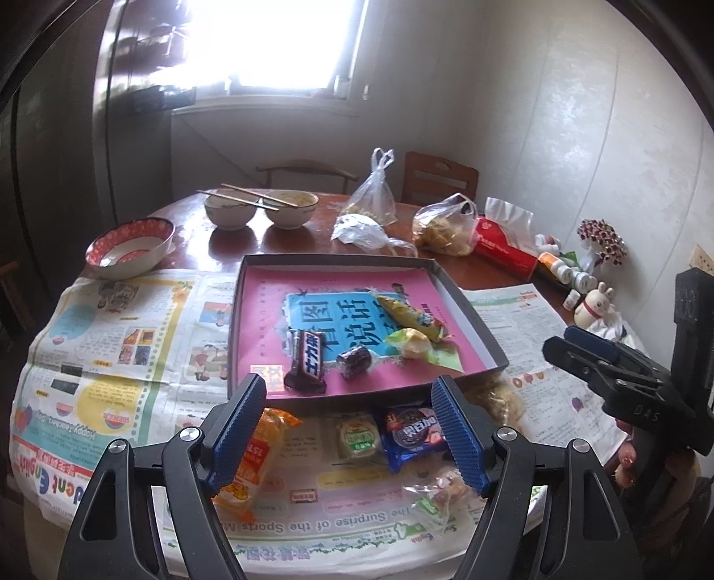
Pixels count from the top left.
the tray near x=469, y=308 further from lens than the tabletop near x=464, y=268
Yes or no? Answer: no
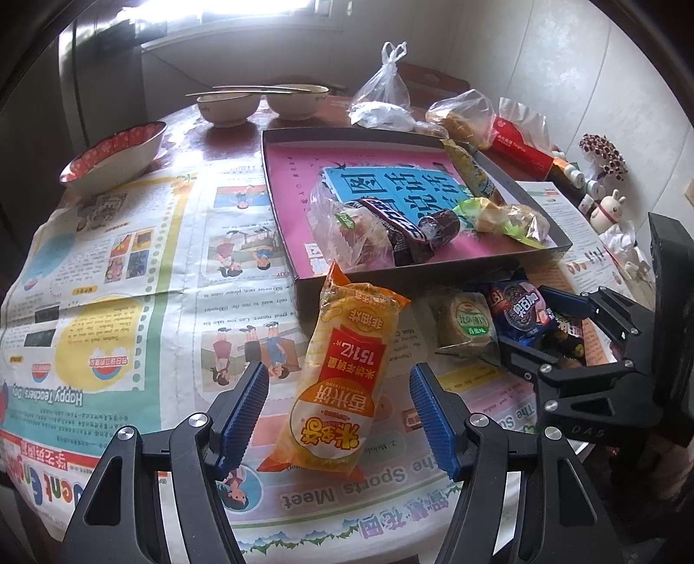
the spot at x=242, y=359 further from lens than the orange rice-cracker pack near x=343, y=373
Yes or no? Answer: yes
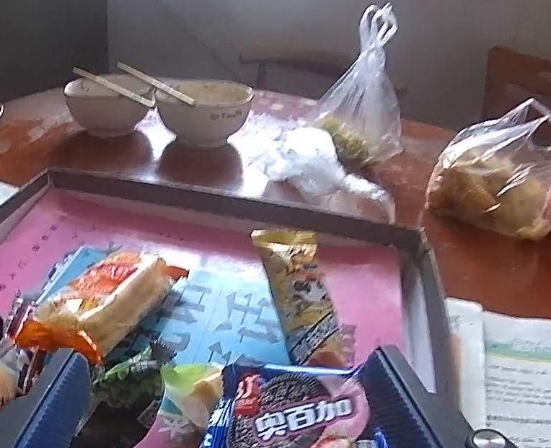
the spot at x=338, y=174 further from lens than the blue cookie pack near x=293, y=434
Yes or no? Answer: yes
